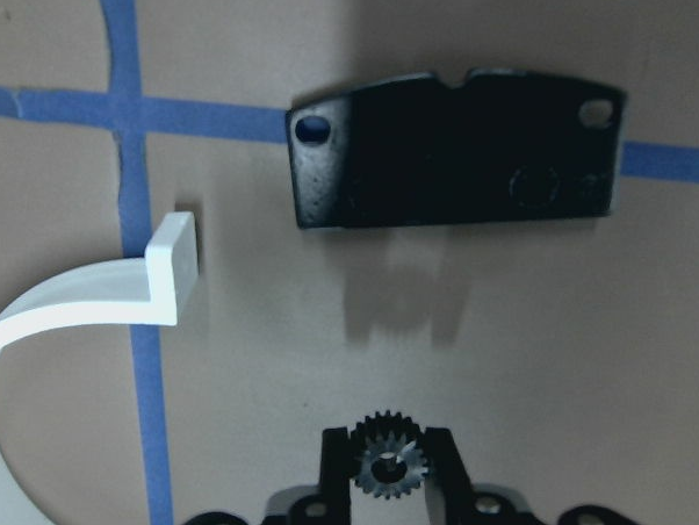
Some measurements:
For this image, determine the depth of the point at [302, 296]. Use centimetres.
17.7 centimetres.
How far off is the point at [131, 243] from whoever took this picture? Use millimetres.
171 millimetres.
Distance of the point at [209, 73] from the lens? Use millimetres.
149 millimetres.
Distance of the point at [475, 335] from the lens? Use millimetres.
181 millimetres.
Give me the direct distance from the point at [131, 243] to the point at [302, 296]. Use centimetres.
5.7 centimetres.
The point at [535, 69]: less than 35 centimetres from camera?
Yes.
